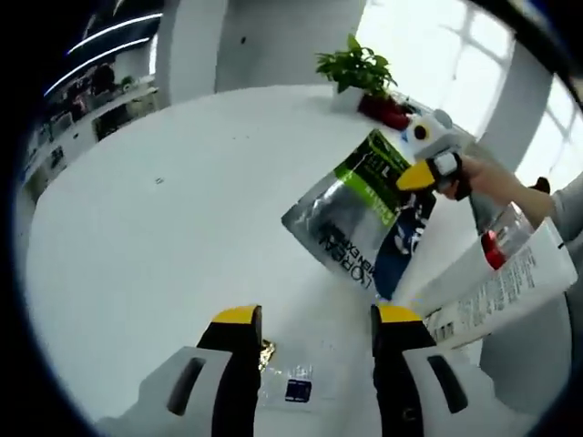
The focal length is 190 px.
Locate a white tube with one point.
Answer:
(501,287)

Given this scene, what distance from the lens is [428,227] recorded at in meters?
0.319

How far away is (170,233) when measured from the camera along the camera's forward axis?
202 mm

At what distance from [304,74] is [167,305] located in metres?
2.563

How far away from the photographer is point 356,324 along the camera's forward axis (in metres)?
0.180

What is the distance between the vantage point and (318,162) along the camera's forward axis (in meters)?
0.376

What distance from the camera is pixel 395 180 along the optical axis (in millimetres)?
182

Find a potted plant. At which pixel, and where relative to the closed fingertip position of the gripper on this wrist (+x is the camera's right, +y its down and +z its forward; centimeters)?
(360,74), offset (20.6, -65.9, 46.0)

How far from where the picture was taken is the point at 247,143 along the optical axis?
1.258 feet

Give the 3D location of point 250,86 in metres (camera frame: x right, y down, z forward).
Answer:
(-0.844, -1.978, 2.152)

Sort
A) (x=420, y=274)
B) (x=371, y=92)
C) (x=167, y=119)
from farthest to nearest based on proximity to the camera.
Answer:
(x=371, y=92) → (x=167, y=119) → (x=420, y=274)

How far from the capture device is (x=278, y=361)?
0.463 ft

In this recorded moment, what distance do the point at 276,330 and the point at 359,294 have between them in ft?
0.327

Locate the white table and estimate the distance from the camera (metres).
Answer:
(164, 237), 0.195 metres

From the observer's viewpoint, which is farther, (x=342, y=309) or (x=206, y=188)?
(x=206, y=188)

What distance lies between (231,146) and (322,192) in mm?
311

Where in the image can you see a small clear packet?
(293, 382)

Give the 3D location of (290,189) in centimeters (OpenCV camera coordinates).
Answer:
(-3.1, -5.6, 30.1)

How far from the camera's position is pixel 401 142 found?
2.070 ft

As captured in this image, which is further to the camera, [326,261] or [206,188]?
[206,188]

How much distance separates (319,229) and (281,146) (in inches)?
12.46
